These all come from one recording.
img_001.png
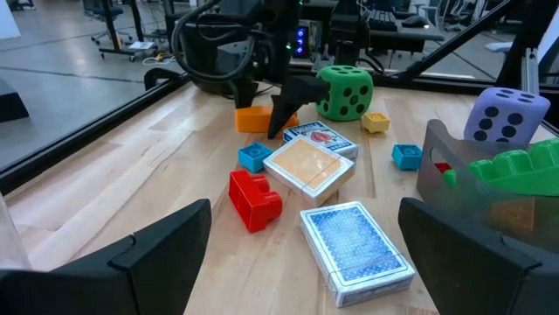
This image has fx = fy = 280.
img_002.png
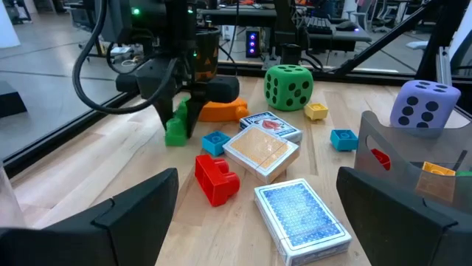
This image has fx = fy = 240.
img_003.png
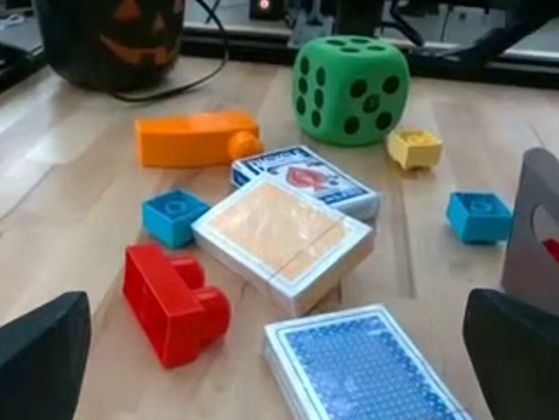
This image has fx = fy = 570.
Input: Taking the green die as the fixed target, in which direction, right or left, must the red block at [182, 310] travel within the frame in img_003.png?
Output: right
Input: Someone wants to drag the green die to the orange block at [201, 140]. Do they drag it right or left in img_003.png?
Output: left
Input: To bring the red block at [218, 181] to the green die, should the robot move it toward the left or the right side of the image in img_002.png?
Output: right
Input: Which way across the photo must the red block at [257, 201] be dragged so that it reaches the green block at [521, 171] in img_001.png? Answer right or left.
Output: right
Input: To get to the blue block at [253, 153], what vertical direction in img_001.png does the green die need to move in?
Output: down
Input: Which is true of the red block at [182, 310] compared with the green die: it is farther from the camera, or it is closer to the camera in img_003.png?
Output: closer
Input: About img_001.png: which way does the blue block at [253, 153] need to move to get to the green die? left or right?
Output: right
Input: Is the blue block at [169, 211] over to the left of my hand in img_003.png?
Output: yep
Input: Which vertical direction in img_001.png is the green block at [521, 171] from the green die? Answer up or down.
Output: down
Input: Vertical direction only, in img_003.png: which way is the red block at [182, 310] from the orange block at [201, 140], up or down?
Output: down
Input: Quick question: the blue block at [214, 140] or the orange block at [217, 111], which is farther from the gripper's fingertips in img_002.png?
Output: the orange block
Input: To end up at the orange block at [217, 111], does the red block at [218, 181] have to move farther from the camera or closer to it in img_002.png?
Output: farther
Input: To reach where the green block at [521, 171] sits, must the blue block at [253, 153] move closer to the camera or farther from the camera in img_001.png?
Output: closer
